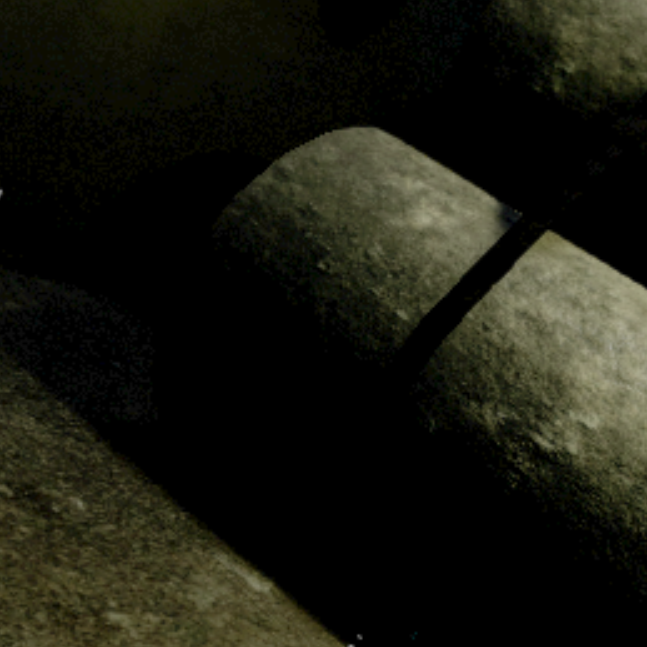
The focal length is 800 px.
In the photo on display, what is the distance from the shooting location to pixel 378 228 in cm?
360

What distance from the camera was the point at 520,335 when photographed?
3190 millimetres

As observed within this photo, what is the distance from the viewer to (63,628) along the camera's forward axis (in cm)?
247

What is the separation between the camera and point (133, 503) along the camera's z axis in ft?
11.3

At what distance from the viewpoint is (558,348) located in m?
3.13

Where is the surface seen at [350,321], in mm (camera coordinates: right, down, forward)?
(147, -3, 3426)

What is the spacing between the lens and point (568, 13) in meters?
4.30

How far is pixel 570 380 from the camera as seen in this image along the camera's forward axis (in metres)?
3.04

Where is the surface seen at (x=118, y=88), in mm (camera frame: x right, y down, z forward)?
(-1279, -1543, 5831)

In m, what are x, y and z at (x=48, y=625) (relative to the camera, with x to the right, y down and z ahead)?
(-0.76, 0.88, 2.44)

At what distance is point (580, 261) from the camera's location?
142 inches

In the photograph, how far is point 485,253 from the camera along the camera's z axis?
342cm
